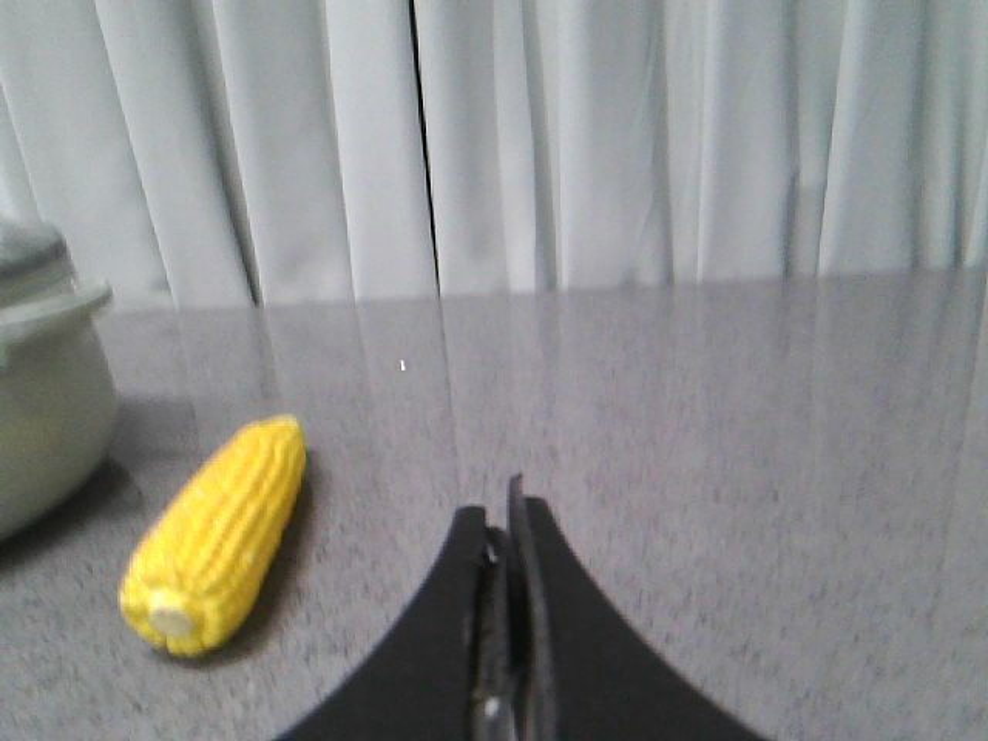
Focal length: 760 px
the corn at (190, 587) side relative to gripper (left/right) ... Left.
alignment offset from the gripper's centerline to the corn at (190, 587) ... Left: 12.0 cm, then down: 11.8 cm.
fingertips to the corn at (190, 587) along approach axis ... 14.7 cm.
